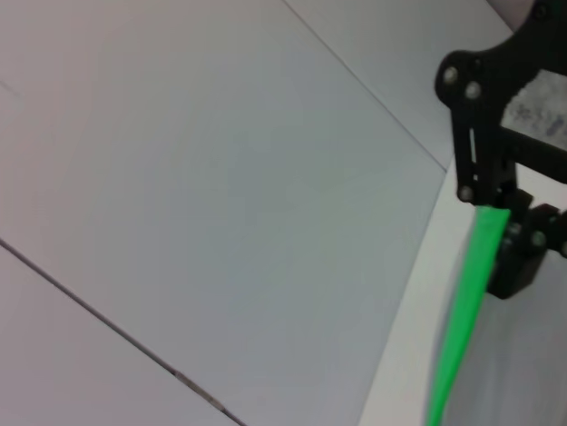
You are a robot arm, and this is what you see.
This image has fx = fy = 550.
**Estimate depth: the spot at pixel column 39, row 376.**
~13.1 in

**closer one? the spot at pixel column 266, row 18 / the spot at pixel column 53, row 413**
the spot at pixel column 53, row 413

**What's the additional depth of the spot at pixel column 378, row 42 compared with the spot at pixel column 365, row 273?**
~3.1 in

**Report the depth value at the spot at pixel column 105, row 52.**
~16.1 in

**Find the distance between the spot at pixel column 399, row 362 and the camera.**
~19.0 in

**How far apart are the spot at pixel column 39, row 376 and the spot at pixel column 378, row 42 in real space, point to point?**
~18.0 in

